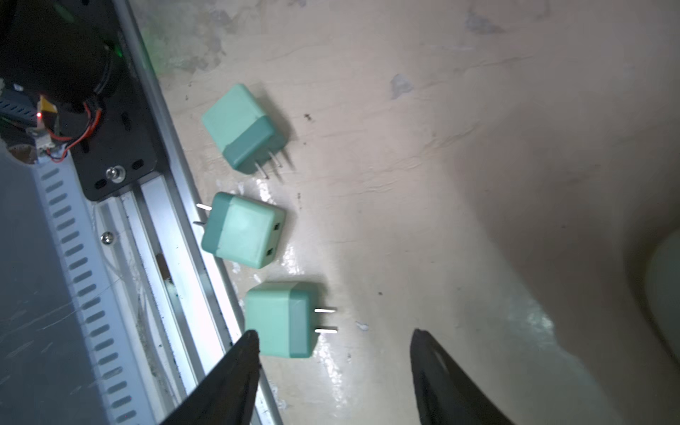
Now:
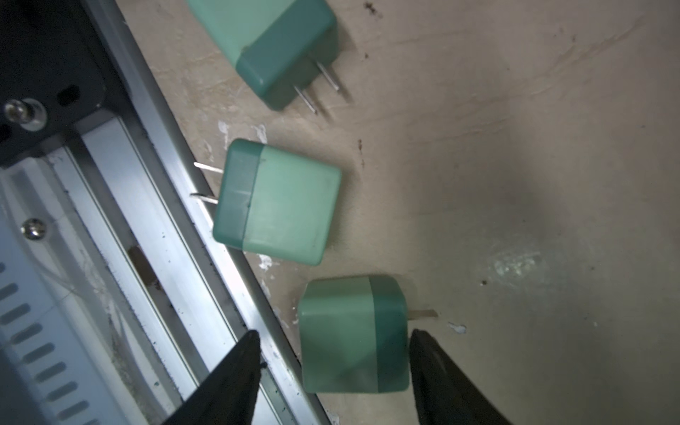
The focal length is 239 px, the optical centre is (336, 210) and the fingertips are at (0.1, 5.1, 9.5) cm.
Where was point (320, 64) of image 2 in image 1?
[270, 152]
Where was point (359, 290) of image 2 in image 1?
[283, 288]
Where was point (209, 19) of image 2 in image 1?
[210, 130]
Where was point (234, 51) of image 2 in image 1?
[221, 146]
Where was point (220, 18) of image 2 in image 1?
[216, 130]
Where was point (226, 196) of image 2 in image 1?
[210, 223]
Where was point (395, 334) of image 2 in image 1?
[301, 317]
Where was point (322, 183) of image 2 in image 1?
[263, 218]
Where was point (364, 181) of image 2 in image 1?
[300, 218]
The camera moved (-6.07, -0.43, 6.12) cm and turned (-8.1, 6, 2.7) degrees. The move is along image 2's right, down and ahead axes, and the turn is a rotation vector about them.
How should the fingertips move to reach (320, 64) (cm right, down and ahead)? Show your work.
Match in image 1: (270, 152)
Lens distortion: small
Without the rotation = (270, 152) rotated by (8.1, -6, -2.7) degrees = (235, 116)
Disparity in x = 235 − 320 = -85 px
Pixels from centre = 235 − 336 = -101 px
Depth = (focal length × move right − pixels from centre × move ahead) ÷ disparity = (239 × (-6.07) − (-101) × 6.12) ÷ (-85) = (-1450.73 − (-618.12)) ÷ (-85) = -832.61 ÷ (-85) = 9.8 cm
Right of the camera ≈ -0.6 cm
Down from the camera ≈ -5.6 cm
From the fingertips = (right, down, depth) − fingertips = (-0.6, -5.6, 9.8) − (0.1, 5.1, 9.5) = (-0.7, -10.7, 0.3) cm
Between the fingers? no
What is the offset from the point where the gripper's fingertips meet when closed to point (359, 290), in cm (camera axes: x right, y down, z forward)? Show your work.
Match in image 1: (283, 288)
Lens distortion: small
Without the rotation = (283, 288) rotated by (8.1, -6, -2.7) degrees = (261, 257)
Disparity in x = 261 − 359 = -98 px
Pixels from centre = 261 − 336 = -75 px
Depth = (focal length × move right − pixels from centre × move ahead) ÷ disparity = (239 × (-6.07) − (-75) × 6.12) ÷ (-98) = (-1450.73 − (-459)) ÷ (-98) = -991.73 ÷ (-98) = 10.1 cm
Right of the camera ≈ 1.0 cm
Down from the camera ≈ 3.2 cm
From the fingertips = (right, down, depth) − fingertips = (1.0, 3.2, 10.1) − (0.1, 5.1, 9.5) = (0.9, -1.9, 0.6) cm
Between the fingers? maybe
